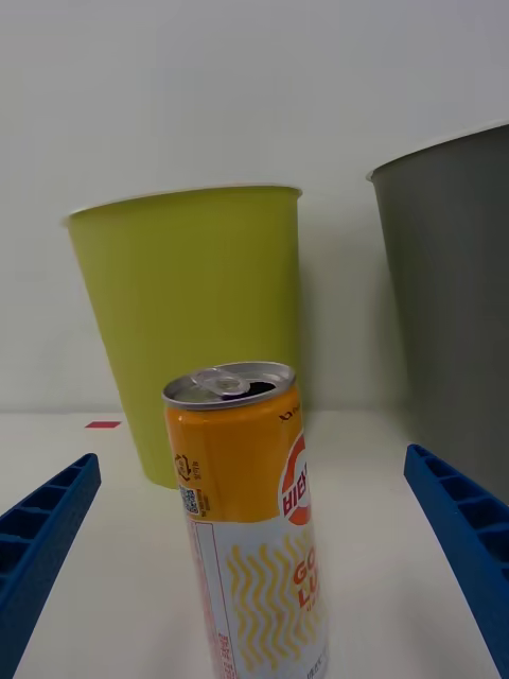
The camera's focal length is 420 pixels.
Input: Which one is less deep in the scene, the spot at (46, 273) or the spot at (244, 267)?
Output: spot at (244, 267)
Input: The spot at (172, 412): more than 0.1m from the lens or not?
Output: yes
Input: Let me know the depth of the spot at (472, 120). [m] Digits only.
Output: 0.371
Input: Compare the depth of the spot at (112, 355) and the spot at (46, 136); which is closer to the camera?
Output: spot at (112, 355)
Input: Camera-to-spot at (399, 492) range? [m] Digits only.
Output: 0.302
